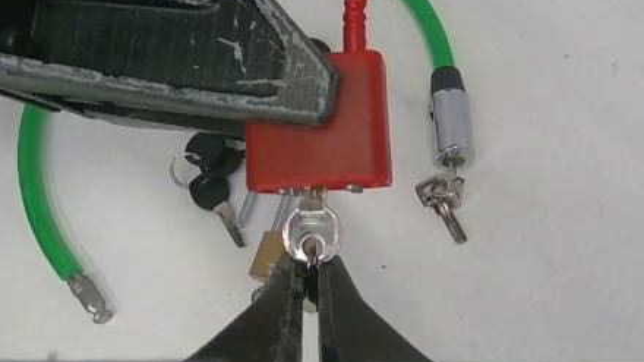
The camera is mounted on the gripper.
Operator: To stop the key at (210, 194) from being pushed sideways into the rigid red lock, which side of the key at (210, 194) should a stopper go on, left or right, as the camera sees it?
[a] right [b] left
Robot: [a]
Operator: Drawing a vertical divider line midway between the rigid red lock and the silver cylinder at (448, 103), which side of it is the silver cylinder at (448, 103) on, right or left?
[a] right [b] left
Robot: [a]
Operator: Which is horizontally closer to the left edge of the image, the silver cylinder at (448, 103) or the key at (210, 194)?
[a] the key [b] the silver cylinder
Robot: [a]
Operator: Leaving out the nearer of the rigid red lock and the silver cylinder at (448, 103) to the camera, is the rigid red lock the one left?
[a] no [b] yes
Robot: [a]
